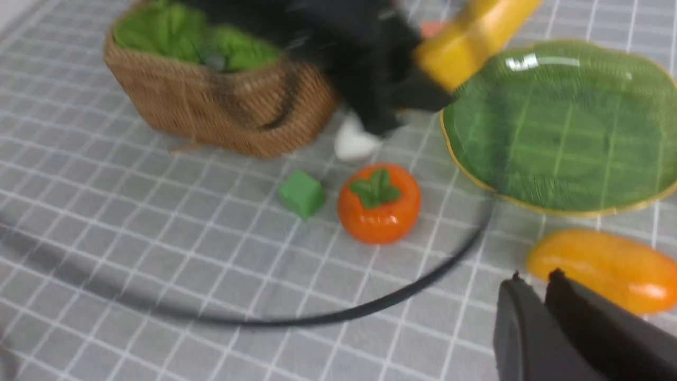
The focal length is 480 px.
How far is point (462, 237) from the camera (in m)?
0.481
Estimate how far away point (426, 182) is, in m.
0.529
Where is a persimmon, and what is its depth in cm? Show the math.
Location: (379, 197)
Opposite edges: (337, 203), (420, 203)
Size in pixels = 420 - 337 = 83 px
Actual size ≈ 8.2 cm
Depth = focal length · actual size / size in pixels = 480 · 8.2 / 83 = 47.4 cm
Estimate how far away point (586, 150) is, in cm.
52.0
